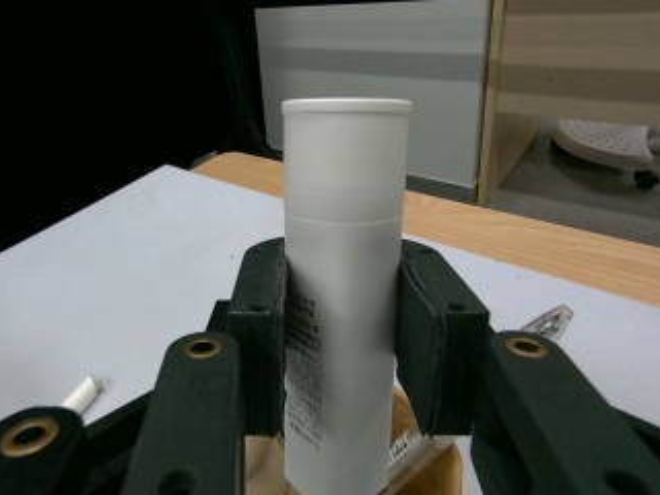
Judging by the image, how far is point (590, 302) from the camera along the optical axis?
293 mm

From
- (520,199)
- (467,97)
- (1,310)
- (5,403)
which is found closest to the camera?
(5,403)

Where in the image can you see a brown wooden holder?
(430, 467)

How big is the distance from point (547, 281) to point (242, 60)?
116.8cm

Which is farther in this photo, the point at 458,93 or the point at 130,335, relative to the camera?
the point at 458,93

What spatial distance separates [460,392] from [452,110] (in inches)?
56.29

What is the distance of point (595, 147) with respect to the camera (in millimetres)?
1590

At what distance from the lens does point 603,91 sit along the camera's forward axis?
3.938 ft

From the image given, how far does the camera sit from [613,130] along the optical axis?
1.655 metres

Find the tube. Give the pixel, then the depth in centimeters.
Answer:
[345, 163], 8.1 centimeters

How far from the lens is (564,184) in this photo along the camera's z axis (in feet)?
5.289

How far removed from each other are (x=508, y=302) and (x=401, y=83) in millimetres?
1260

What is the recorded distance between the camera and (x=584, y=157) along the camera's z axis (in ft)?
5.375

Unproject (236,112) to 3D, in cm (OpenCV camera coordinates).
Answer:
(-27.8, -39.9, 130.4)

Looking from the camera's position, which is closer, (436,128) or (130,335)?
(130,335)

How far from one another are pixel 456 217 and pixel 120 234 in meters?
0.323

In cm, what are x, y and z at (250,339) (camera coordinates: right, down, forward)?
(-1.3, 1.5, 7.2)

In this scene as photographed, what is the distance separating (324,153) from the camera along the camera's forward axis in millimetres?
82

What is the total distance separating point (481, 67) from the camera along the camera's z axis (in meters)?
1.285
